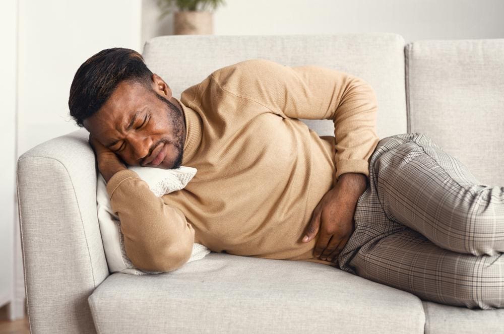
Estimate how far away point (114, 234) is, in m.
1.284
